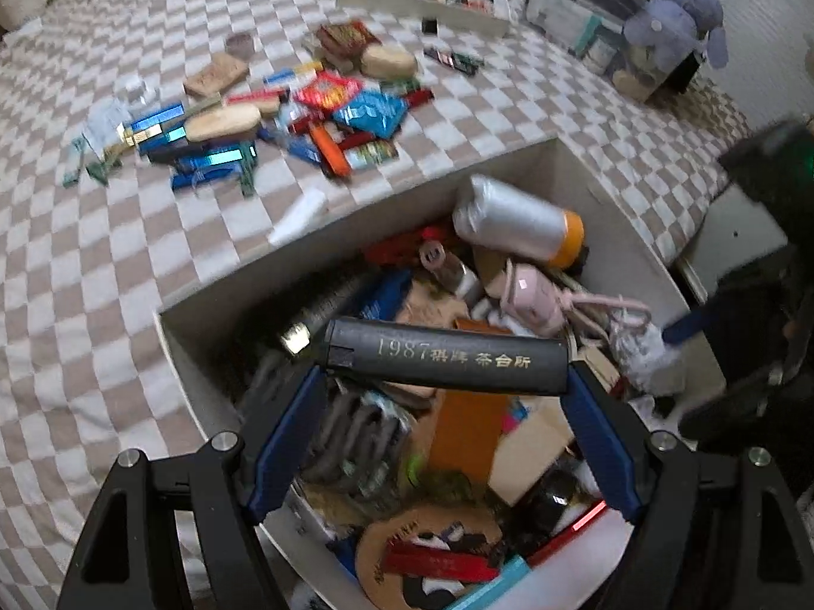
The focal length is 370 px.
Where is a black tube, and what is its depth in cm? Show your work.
Position in the image: (446, 355)
Edges: (442, 387), (448, 330)
Span in pixels = sqrt((448 - 442)**2 + (387 - 330)**2) = 57 px
Physical span ~ 1.8 cm
Distance = focal length * physical span / span in pixels = 370 * 1.8 / 57 = 11.7 cm
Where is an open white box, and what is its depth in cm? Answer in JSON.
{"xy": [622, 232], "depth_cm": 27.0}
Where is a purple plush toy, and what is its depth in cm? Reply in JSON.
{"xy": [675, 17], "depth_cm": 42.9}
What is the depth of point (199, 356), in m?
0.18
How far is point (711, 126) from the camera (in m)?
0.65
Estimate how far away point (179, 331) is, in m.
0.16
